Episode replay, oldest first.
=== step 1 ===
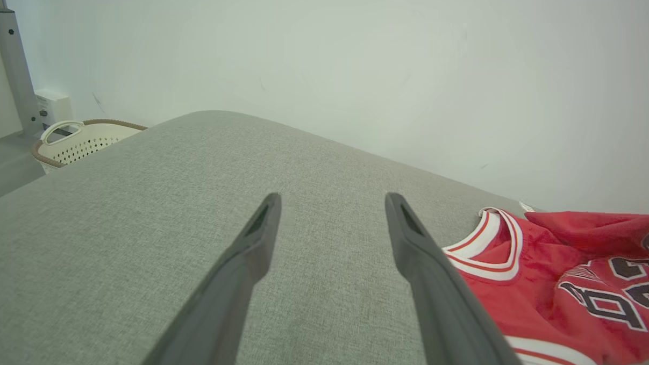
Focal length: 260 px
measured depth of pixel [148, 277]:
7.0 inches
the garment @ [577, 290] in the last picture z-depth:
8.4 inches
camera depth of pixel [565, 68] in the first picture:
19.2 inches
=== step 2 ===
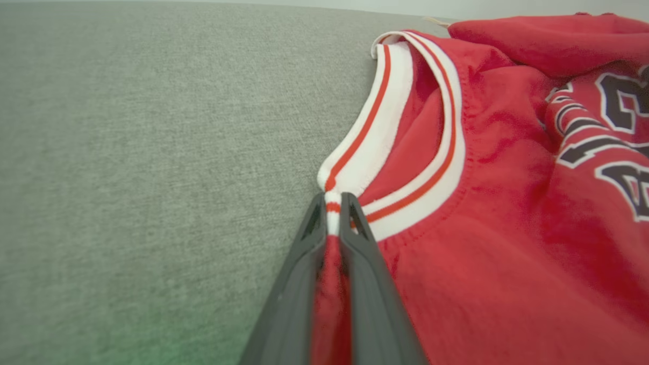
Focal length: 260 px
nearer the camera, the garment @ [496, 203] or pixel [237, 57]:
The garment @ [496, 203]
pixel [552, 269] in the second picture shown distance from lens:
3.5 inches
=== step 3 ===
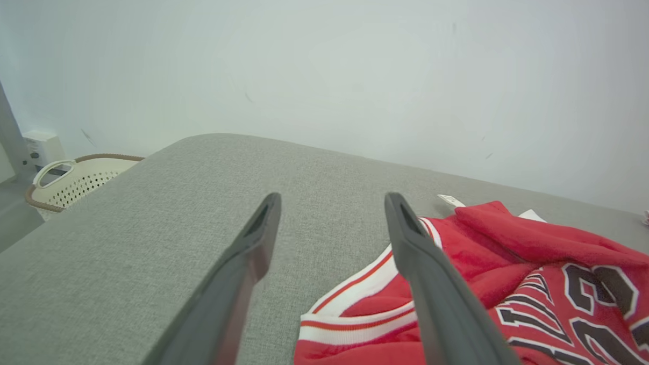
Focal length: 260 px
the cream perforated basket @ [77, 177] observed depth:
25.0 inches
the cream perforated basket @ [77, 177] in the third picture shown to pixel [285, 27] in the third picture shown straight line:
24.6 inches
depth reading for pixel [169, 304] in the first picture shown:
6.6 inches
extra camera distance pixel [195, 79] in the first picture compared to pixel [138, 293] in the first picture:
17.0 inches
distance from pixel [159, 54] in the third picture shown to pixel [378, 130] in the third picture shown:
19.4 inches
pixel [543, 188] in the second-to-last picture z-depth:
4.5 inches
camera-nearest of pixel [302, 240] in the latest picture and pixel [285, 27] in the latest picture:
Pixel [302, 240] in the latest picture
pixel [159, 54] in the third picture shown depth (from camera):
21.3 inches
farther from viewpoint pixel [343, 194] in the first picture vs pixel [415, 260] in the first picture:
Pixel [343, 194] in the first picture
